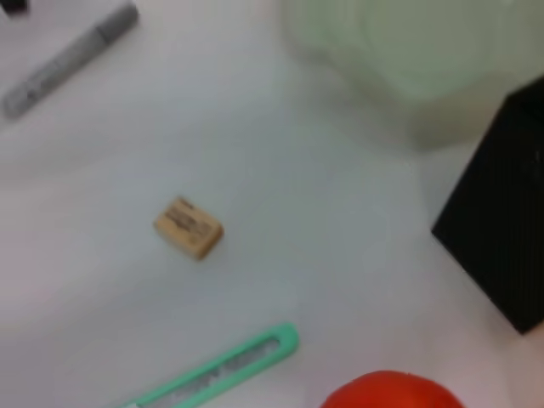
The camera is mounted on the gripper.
Of the art knife and the glue stick, the shallower in depth is the art knife.
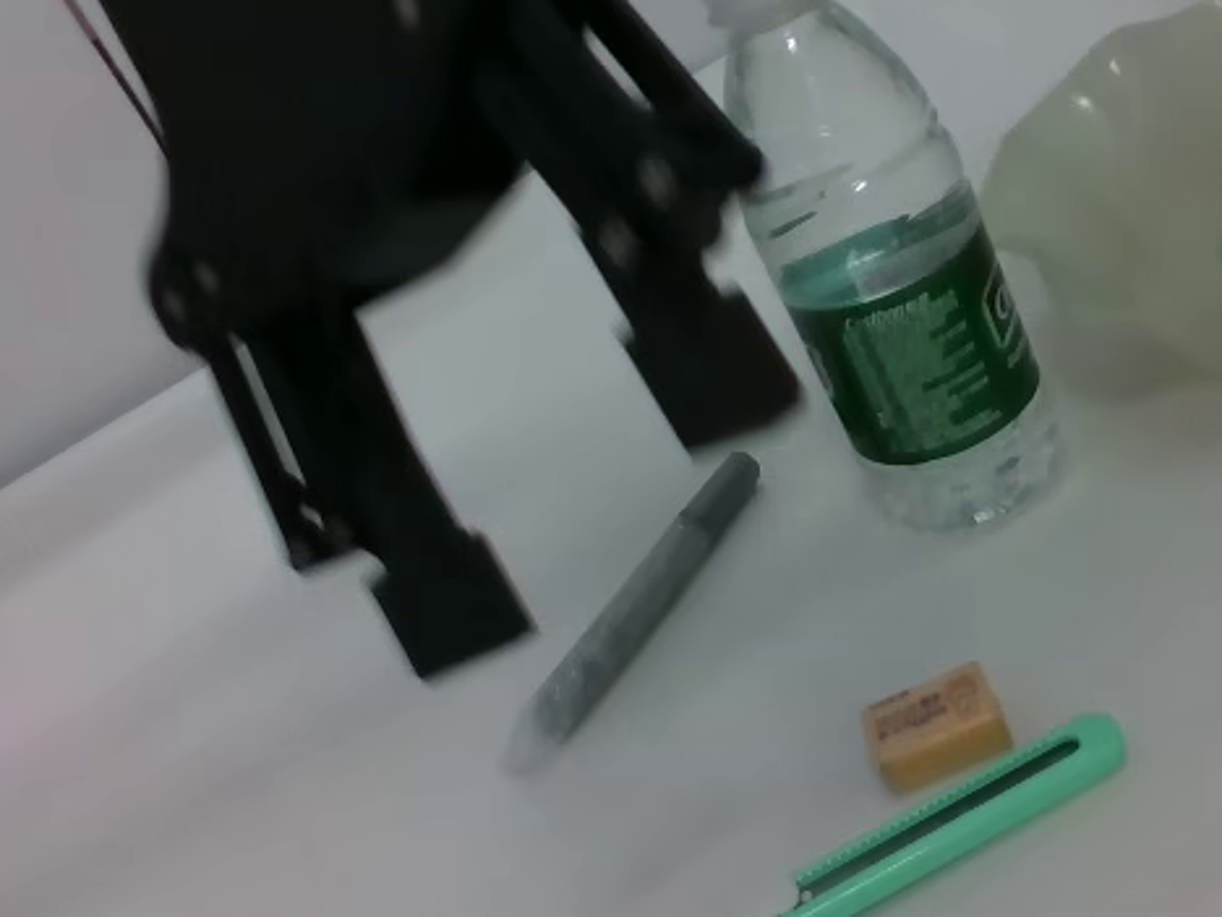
Of the tan eraser and the grey glue stick, the shallower in depth is the tan eraser.
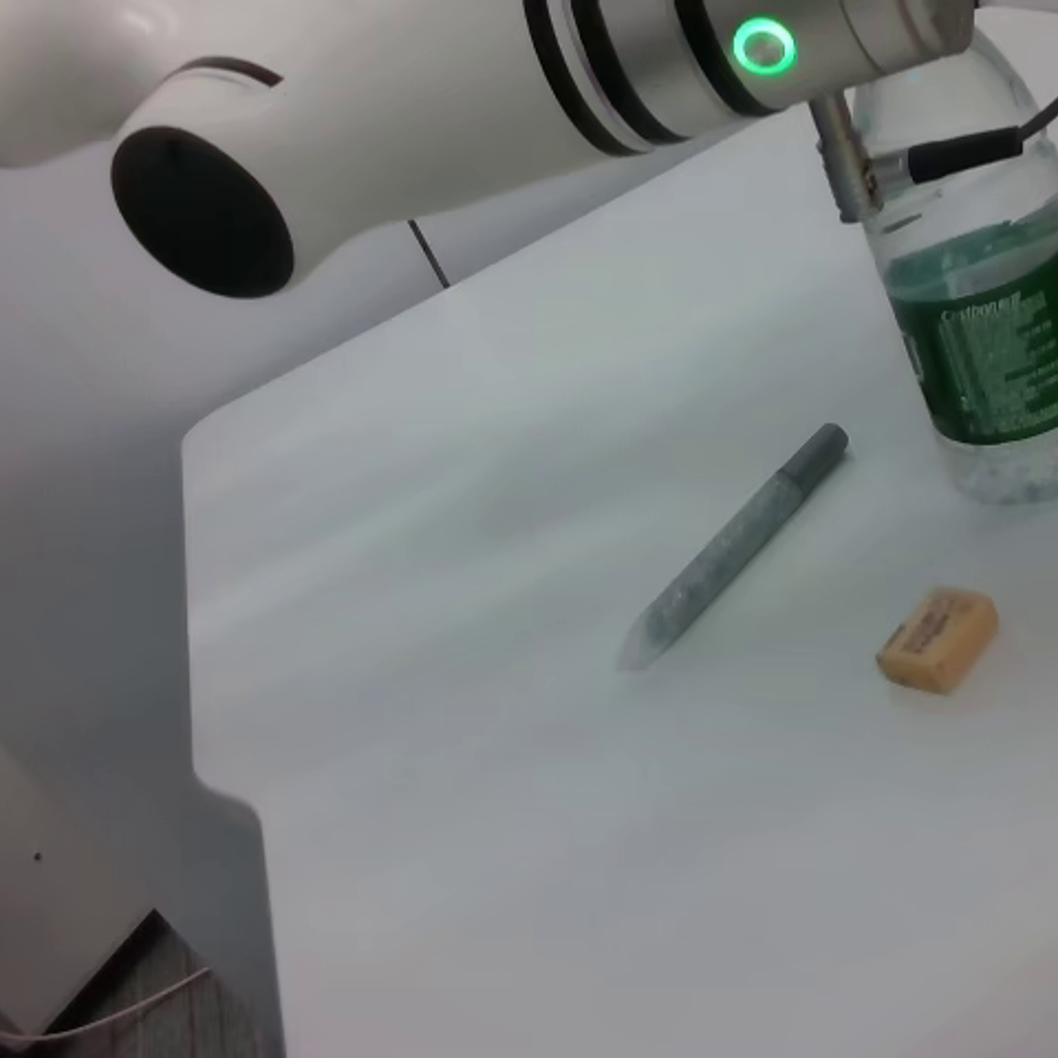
Of the grey art knife and the bottle, the shallower in depth is the bottle.
